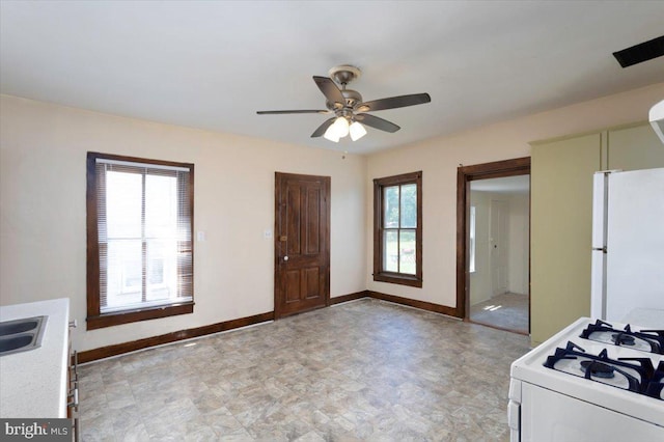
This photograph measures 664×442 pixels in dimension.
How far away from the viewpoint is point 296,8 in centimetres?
186

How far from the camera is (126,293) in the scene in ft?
11.9

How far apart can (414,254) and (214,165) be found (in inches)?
133

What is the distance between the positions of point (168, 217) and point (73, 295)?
1212 mm

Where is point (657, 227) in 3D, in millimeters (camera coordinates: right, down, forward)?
(2115, 44, 2088)

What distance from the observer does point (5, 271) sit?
3.01m

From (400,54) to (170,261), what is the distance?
340 centimetres

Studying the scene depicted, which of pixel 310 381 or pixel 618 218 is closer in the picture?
pixel 618 218

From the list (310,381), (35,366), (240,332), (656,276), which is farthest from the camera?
(240,332)

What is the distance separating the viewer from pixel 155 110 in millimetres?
3443

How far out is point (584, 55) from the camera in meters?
2.41

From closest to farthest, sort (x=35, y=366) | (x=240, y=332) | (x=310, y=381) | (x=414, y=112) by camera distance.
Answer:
(x=35, y=366) → (x=310, y=381) → (x=414, y=112) → (x=240, y=332)

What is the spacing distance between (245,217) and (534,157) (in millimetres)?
3663

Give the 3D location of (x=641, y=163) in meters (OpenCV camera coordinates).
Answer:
(2.77, -0.52, 2.87)

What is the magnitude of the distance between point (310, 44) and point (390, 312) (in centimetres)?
402

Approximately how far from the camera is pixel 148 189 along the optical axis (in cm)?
376

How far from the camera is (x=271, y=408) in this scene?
2.51m

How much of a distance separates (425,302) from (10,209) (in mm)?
5144

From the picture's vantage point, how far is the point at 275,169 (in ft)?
15.8

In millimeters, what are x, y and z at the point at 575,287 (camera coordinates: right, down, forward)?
(2461, 677, 3248)

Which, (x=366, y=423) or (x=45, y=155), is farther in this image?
(x=45, y=155)

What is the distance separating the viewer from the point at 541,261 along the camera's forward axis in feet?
11.4

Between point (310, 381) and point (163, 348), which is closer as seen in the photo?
point (310, 381)
